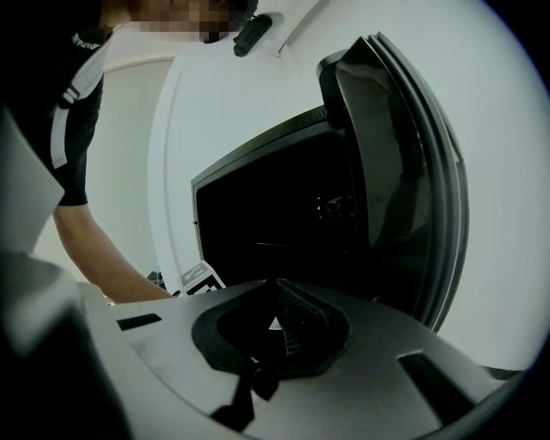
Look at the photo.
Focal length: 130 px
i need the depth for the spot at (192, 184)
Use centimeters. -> 28.0 cm
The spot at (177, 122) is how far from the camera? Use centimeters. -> 58.0 cm
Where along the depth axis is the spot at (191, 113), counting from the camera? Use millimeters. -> 613 mm
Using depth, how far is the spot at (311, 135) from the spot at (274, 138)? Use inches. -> 1.8 in
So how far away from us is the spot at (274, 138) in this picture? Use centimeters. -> 14.2 cm
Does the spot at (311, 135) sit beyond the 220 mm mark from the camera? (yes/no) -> no
